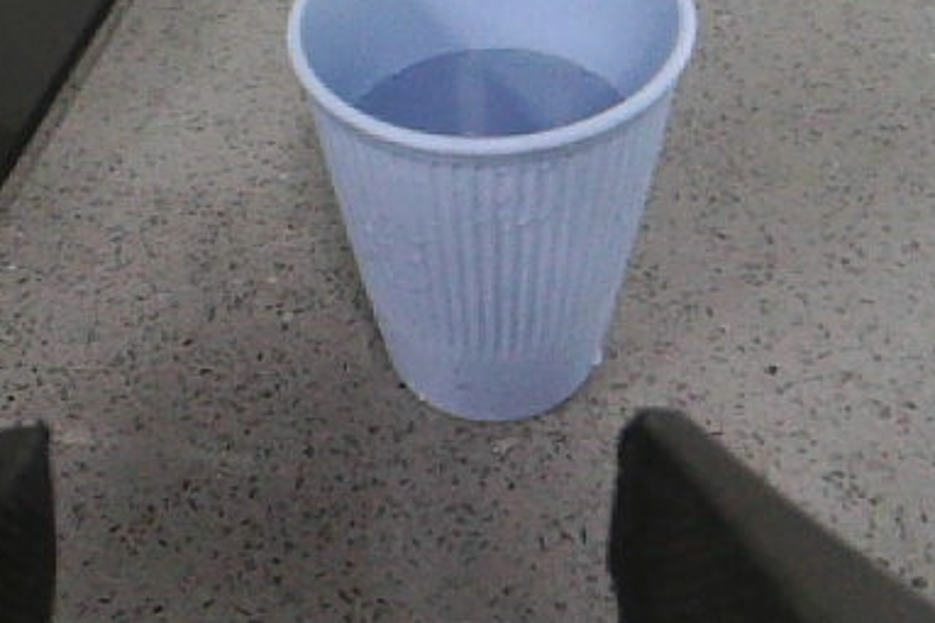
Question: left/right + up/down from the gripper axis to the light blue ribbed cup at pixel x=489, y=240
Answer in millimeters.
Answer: right: 30 mm and down: 23 mm

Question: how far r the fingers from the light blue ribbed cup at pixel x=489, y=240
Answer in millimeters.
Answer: 123 mm

